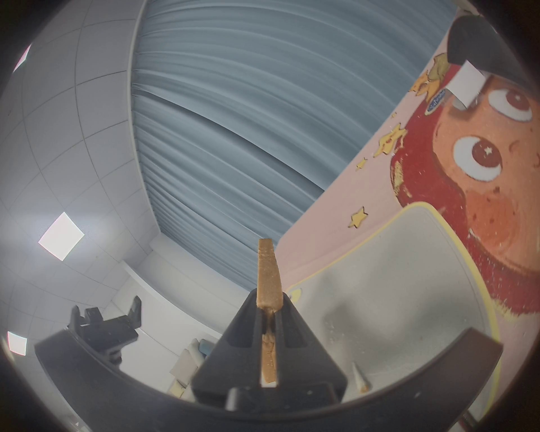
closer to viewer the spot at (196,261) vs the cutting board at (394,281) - The cutting board at (394,281)
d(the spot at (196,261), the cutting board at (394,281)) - 3.74 metres
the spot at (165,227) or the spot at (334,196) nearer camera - The spot at (334,196)
